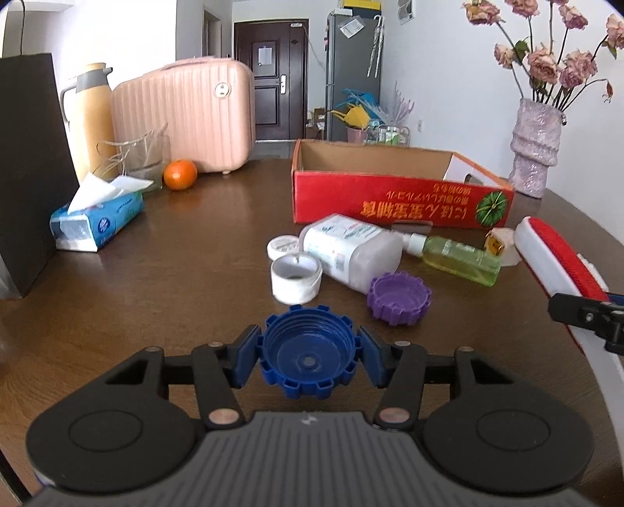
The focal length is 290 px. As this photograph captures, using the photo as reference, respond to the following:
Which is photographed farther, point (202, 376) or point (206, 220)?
point (206, 220)

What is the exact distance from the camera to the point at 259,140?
14.993 feet

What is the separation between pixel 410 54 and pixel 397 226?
7.037ft

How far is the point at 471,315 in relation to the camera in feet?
0.783

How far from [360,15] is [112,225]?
3235 millimetres

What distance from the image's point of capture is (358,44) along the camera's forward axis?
7.764ft

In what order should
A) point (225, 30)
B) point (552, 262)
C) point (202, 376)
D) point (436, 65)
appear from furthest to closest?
point (225, 30) > point (436, 65) > point (552, 262) > point (202, 376)

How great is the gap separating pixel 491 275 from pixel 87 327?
0.405 meters

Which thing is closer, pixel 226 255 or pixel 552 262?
pixel 552 262

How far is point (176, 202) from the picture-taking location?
0.448 metres

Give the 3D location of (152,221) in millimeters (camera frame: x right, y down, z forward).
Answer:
(-237, -57, 390)

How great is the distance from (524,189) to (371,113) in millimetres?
2099

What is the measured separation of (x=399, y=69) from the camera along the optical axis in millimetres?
2008

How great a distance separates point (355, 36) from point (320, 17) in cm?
185.4

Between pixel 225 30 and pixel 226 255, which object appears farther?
pixel 225 30

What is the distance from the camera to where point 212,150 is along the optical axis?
0.528 m

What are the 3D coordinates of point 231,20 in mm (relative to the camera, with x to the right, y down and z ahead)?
(-1247, -3804, 3331)

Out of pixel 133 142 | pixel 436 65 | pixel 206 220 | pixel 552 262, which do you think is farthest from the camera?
pixel 436 65

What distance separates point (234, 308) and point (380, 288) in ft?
0.416

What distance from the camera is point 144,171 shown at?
463 millimetres

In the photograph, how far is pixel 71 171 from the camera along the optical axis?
14.32 inches

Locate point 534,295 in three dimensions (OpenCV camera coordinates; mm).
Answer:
(254, 40, 258)

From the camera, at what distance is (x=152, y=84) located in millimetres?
432
